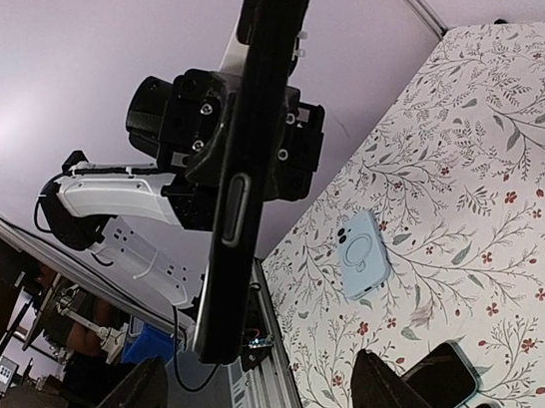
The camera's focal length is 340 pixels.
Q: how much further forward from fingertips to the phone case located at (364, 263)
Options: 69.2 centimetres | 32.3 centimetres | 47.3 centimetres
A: 32.3 centimetres
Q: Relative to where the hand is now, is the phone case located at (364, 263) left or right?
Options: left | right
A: right
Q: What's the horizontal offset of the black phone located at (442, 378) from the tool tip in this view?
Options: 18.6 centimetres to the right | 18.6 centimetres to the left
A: 18.6 centimetres to the right
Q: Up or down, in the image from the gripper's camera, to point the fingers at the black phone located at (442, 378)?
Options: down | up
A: down
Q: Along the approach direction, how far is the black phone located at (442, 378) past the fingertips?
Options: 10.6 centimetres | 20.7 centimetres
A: 10.6 centimetres
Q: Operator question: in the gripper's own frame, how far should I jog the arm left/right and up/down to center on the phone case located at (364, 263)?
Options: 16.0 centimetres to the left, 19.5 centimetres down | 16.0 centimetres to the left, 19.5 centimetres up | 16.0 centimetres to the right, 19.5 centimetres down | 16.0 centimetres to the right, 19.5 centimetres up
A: 16.0 centimetres to the right, 19.5 centimetres down
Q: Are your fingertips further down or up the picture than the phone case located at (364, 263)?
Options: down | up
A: down
